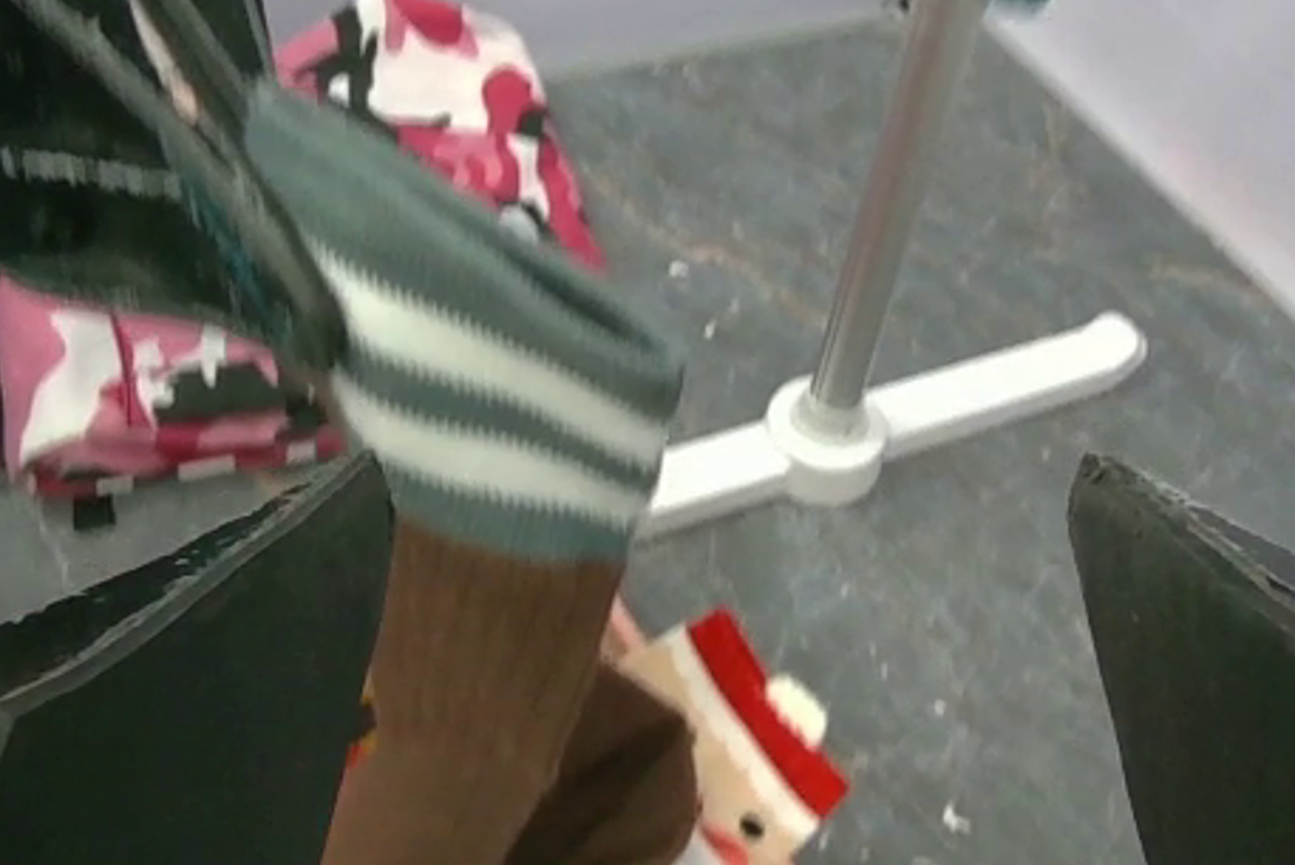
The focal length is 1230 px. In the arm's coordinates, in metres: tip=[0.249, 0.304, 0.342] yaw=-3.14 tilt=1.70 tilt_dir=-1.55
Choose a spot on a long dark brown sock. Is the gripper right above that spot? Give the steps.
Long dark brown sock: pixel (483, 733)
Where the gripper would land: below the image
Offset right in the image: about -0.032 m
Offset up in the image: about 0.015 m
Image right, in the arm's axes = (cos(yaw), sin(yaw)) = (cos(-3.14), sin(-3.14)) = (-1.000, -0.002)
Image up, in the arm's axes = (-sin(yaw), cos(yaw)) = (0.002, -1.000)
Move = offset right * image right + offset up * image up = -0.032 * (-1.000, -0.002) + 0.015 * (0.002, -1.000) = (0.032, -0.015) m
New position = tip + move = (0.249, 0.304) + (0.032, -0.015) = (0.281, 0.289) m
Distance to move = sqrt(0.032^2 + (-0.015)^2) = 0.035 m
Lined up (within 0.02 m)? 0.035 >= 0.02, so no
